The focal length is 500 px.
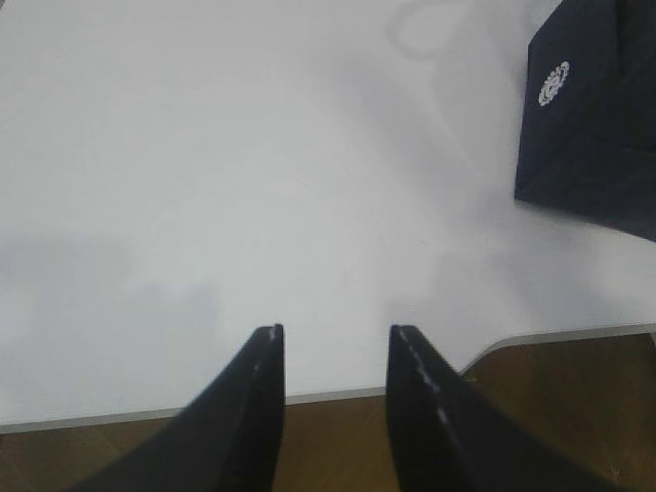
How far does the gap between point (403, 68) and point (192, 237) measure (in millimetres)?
274

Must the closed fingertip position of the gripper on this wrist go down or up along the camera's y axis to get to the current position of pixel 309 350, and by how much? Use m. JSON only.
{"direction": "down", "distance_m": 0.046}

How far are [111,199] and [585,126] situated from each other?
353 millimetres

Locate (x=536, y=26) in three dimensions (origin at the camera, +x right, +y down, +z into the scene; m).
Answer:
(0.224, -0.219, 0.547)

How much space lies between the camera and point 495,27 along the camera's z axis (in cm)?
54.8

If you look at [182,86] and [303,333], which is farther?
[182,86]

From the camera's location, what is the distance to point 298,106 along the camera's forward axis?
1.568ft

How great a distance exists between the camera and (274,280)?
1.213 ft

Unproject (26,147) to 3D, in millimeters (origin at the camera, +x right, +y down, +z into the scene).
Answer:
(-263, -72, 444)

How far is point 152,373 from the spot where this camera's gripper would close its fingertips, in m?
0.248

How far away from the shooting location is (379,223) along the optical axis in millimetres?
399

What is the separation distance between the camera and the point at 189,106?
1.563 feet

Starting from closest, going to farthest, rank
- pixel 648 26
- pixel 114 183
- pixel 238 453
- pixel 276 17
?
pixel 238 453 < pixel 648 26 < pixel 114 183 < pixel 276 17

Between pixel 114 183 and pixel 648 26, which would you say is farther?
pixel 114 183

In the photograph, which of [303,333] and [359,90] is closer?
[303,333]

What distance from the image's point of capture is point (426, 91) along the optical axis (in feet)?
1.605

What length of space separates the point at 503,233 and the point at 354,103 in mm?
188

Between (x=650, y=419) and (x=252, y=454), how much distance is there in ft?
3.761

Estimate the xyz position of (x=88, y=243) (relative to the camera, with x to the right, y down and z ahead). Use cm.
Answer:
(-18.3, 1.1, 38.7)

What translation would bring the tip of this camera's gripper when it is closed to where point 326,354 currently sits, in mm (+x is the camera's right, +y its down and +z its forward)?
(-4, 48, 218)

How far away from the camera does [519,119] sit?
0.466m

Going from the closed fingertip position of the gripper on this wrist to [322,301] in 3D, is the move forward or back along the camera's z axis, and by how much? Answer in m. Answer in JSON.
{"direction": "forward", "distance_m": 0.240}

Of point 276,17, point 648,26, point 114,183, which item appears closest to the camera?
point 648,26

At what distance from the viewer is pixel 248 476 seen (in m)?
0.074

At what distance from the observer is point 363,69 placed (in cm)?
50.9

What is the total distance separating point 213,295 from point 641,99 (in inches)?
11.73

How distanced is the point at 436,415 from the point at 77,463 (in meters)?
0.304
